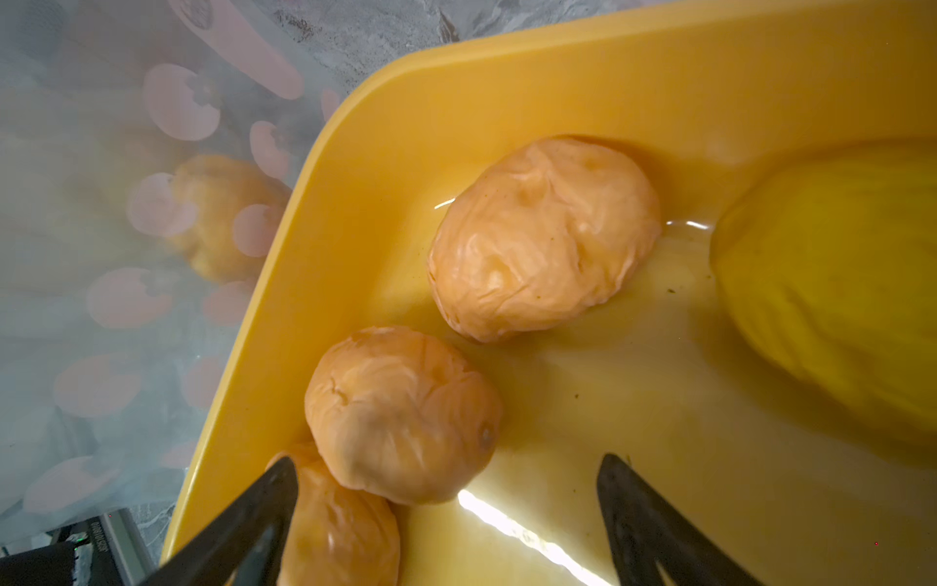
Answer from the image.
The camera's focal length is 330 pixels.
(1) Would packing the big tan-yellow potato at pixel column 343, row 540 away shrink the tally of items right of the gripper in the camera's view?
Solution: no
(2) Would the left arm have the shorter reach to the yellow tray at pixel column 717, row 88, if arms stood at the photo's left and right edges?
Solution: no
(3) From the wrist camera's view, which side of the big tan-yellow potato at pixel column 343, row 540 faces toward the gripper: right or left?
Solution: right
